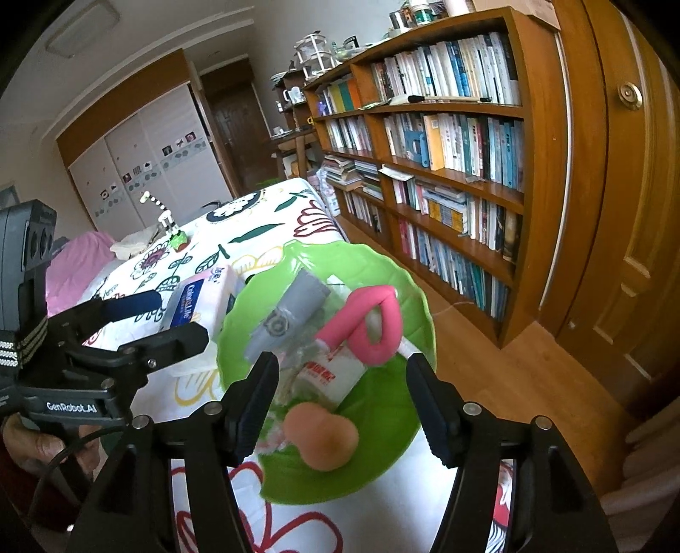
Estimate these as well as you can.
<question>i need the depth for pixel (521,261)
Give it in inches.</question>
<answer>24.2 inches</answer>
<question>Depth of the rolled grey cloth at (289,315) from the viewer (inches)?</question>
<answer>7.9 inches</answer>
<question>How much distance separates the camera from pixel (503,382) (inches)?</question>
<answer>30.0 inches</answer>
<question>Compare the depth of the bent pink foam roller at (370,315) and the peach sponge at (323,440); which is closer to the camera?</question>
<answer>the peach sponge</answer>
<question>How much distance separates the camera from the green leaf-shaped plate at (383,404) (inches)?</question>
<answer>6.7 inches</answer>
